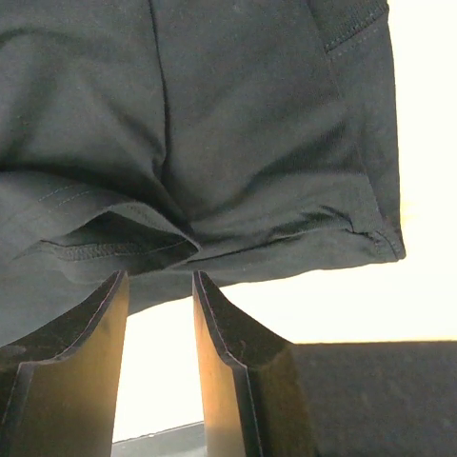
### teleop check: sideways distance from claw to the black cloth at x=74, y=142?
left by 0.045 metres

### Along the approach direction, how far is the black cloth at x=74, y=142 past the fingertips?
0.081 metres

